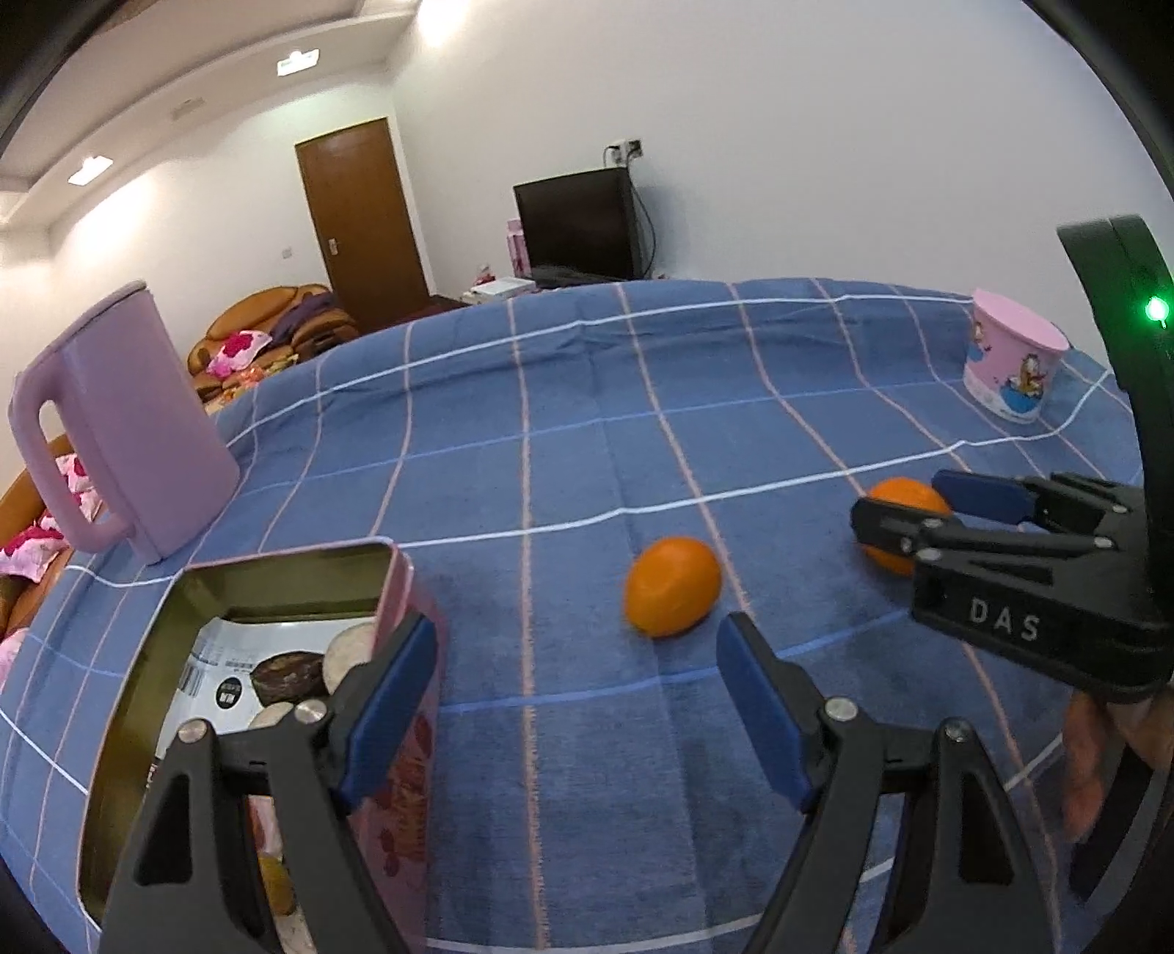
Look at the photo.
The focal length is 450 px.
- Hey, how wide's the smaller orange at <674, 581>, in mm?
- About 40 millimeters, judging by the image.
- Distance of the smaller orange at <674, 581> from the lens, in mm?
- Close to 153 millimeters.
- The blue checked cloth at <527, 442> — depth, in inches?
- Looks like 11.2 inches.
